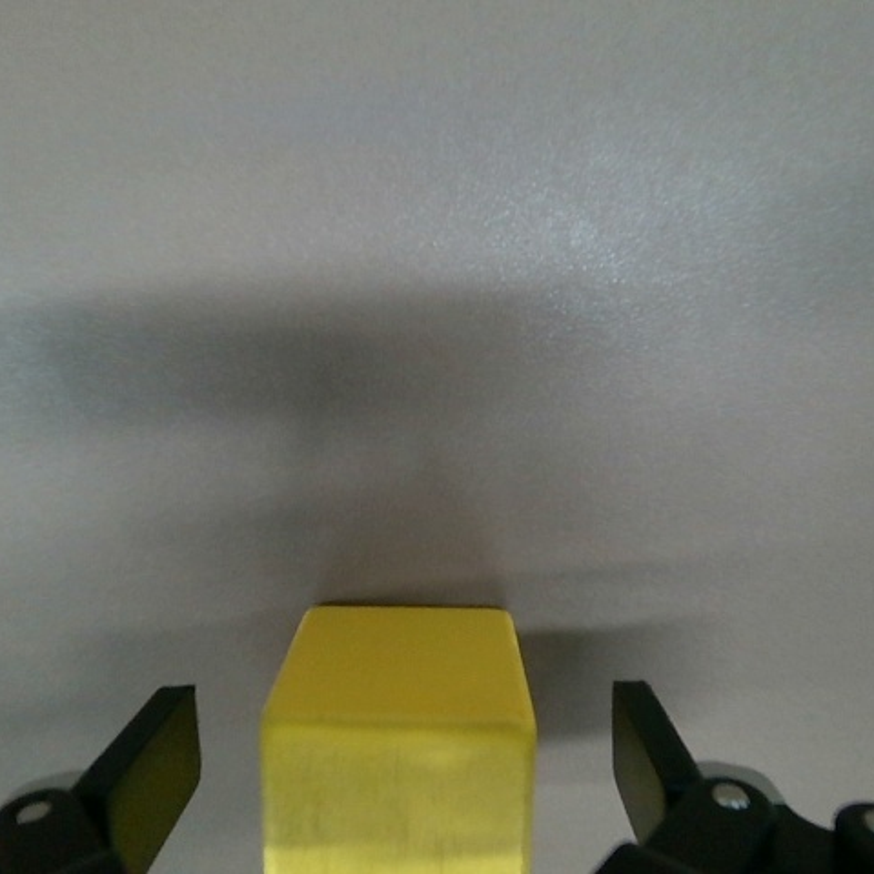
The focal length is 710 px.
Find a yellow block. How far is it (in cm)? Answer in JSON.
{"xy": [397, 720], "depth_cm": 12.6}
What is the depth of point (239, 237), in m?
0.150
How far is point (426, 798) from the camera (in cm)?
12.5
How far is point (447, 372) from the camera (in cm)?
15.6
